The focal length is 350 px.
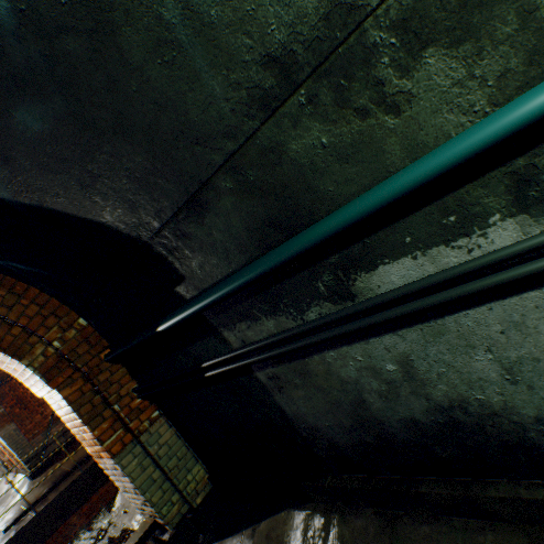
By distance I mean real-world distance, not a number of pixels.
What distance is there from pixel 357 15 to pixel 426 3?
0.25 meters

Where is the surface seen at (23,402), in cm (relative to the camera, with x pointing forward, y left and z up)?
(1166, 794, -422)

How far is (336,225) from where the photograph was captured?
1.74 metres

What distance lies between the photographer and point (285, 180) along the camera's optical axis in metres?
1.91

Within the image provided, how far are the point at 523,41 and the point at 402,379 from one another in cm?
175

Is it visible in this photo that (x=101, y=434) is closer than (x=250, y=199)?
No

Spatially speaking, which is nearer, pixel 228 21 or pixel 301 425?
pixel 228 21

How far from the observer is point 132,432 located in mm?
4092

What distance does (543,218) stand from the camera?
1383mm

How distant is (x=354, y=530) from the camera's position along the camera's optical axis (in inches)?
108

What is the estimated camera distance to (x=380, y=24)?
1.34 m

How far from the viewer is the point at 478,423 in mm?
1989

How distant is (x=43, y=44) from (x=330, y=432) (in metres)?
3.00

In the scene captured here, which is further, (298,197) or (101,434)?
(101,434)

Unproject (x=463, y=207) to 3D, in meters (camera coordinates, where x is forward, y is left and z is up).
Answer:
(1.52, -0.85, 0.28)

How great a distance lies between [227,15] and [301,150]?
2.03 ft

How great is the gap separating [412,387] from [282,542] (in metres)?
2.23

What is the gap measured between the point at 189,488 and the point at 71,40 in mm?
4411

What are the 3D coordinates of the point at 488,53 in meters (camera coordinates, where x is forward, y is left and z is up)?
(1.24, -0.77, 0.77)

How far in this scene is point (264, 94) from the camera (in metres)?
1.68

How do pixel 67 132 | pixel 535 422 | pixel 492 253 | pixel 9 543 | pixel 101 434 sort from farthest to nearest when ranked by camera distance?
pixel 9 543, pixel 101 434, pixel 67 132, pixel 535 422, pixel 492 253

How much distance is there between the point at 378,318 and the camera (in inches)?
74.9

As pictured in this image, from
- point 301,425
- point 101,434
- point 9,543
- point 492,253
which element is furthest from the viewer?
point 9,543
